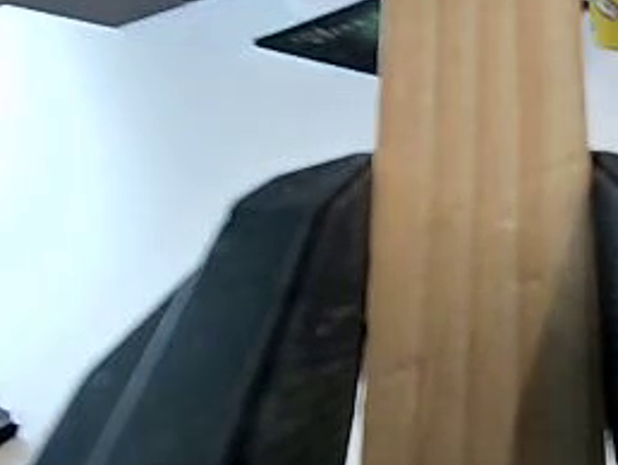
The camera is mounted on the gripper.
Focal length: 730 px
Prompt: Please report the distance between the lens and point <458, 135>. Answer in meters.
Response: Depth: 0.088 m.

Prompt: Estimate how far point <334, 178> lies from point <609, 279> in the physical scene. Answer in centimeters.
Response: They're about 3.2 cm apart.

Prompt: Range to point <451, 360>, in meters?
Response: That's 0.082 m.

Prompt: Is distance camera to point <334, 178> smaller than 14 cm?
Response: yes

